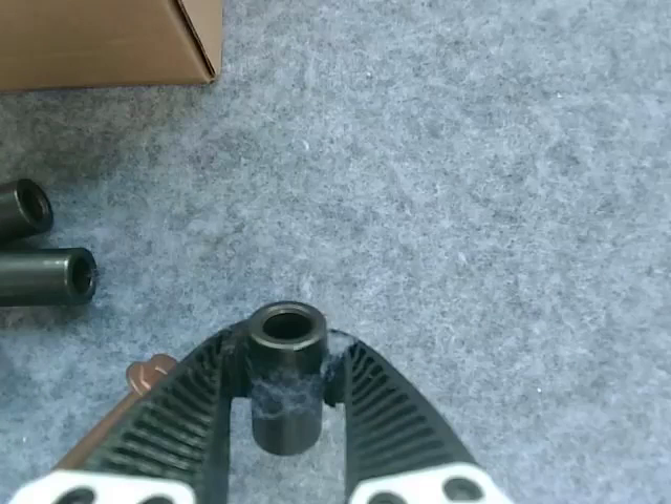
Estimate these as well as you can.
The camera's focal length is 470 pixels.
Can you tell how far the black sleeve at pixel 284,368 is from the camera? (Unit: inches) I'd estimate 4.2 inches.
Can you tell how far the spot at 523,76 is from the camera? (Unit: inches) I'd estimate 6.5 inches.
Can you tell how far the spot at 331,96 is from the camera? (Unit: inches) I'd estimate 6.6 inches.
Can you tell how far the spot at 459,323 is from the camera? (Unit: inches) I'd estimate 5.8 inches.
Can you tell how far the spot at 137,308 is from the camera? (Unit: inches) I'd estimate 6.1 inches.
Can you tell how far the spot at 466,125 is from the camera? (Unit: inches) I'd estimate 6.4 inches.
